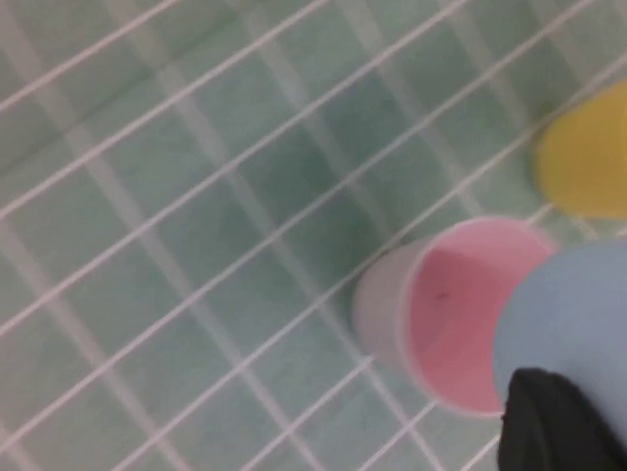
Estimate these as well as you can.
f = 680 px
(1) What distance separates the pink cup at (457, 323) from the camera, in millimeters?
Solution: Roughly 321 mm.
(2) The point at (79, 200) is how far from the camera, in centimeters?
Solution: About 30 cm from the camera.
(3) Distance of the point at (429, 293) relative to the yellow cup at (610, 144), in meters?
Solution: roughly 0.10 m
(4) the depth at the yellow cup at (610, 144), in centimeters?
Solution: Roughly 30 cm from the viewpoint.
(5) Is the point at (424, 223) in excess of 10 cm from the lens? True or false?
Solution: True
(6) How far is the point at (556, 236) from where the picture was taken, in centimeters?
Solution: That's 36 cm.
